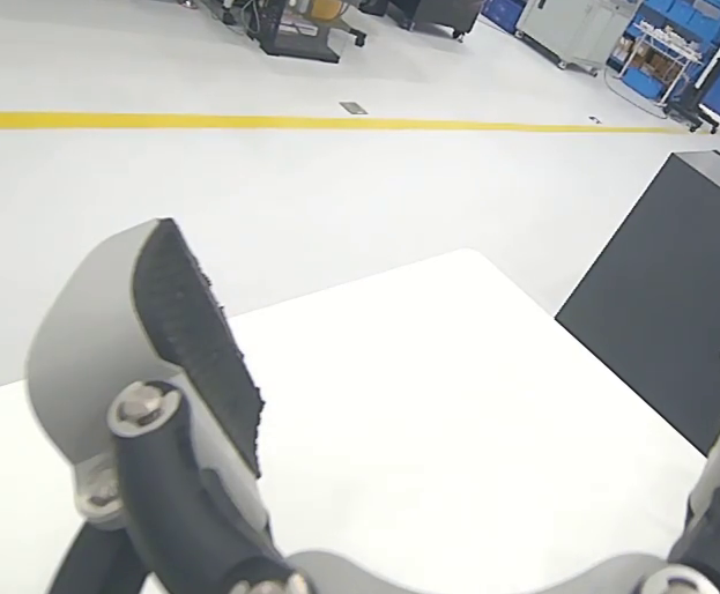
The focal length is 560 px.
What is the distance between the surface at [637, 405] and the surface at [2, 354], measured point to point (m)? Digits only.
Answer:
1.26
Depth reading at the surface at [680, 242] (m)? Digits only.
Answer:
1.14
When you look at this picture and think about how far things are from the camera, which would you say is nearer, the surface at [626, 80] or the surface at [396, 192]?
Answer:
surface at [396, 192]
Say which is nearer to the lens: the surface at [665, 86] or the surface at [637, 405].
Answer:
surface at [637, 405]
